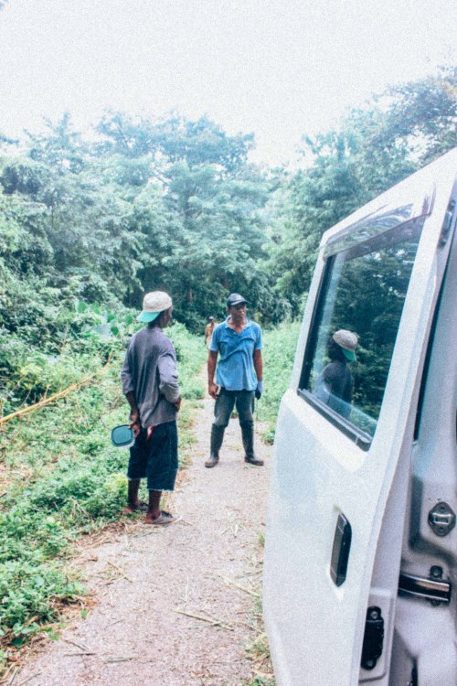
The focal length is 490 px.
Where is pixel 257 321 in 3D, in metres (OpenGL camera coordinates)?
(1.77, 1.32, -29.81)

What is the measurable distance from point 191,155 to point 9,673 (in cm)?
3340

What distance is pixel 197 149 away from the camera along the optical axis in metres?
32.4

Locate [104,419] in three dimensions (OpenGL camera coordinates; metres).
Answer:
(-1.73, -1.06, -6.77)

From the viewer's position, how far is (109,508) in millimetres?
4195

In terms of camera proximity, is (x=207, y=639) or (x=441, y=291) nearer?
(x=441, y=291)

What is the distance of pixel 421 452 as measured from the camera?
4.00 ft

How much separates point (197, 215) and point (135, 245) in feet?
24.3

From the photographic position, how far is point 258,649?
2.63 m

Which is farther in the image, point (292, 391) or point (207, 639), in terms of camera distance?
point (207, 639)

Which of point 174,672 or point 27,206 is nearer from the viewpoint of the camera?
point 174,672

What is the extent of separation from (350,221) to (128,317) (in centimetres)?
1161

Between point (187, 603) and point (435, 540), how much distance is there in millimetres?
2354

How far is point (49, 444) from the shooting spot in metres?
5.77

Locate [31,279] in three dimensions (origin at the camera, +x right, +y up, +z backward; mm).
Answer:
(-4728, 1525, -11672)

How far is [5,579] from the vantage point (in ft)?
9.53

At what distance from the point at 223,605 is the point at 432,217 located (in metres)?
2.80

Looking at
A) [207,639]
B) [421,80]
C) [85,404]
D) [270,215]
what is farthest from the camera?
[270,215]

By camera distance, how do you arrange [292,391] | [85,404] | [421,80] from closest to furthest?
[292,391]
[85,404]
[421,80]

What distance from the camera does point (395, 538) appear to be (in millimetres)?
1130

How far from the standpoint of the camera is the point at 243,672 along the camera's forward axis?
2.49 metres

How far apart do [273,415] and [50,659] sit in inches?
227

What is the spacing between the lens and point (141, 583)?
328 cm
